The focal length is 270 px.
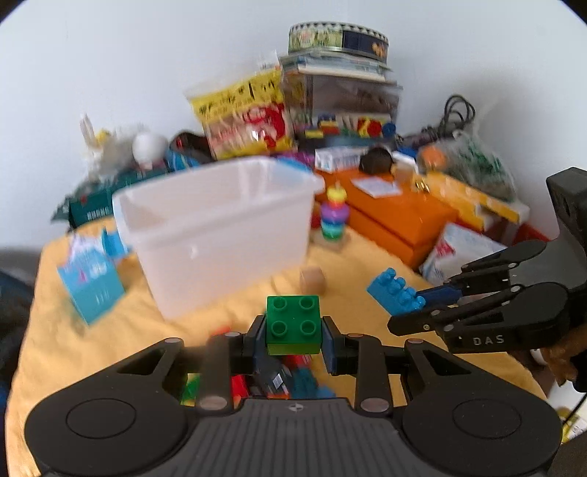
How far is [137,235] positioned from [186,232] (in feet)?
0.18

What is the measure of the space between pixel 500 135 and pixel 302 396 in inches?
23.73

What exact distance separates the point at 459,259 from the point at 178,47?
0.81 metres

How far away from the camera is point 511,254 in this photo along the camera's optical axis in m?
0.18

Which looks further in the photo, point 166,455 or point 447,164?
point 447,164

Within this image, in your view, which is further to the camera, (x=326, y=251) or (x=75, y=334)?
(x=326, y=251)

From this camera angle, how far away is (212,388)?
6.5 centimetres

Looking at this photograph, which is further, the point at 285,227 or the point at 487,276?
the point at 285,227

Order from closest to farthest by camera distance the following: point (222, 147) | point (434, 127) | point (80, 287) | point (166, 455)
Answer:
point (166, 455)
point (80, 287)
point (434, 127)
point (222, 147)

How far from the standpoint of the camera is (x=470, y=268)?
0.693 feet

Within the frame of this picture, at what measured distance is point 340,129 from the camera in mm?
627

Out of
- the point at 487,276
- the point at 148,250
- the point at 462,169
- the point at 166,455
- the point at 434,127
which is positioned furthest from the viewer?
the point at 434,127

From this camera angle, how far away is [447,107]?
512 millimetres

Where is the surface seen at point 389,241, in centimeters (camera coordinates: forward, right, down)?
(45.8, 16.8, -3.5)

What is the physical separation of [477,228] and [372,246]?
0.21m

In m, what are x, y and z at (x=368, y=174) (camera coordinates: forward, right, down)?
(0.540, 0.159, -0.183)

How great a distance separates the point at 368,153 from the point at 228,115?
356 mm

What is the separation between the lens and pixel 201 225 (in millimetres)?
279

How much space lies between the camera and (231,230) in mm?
309

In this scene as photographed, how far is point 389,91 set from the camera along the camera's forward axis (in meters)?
0.59

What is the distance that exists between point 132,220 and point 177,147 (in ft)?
1.06

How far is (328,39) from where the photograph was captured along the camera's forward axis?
1.470ft

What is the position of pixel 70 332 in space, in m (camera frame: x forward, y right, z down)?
(0.272, -0.306, 0.097)
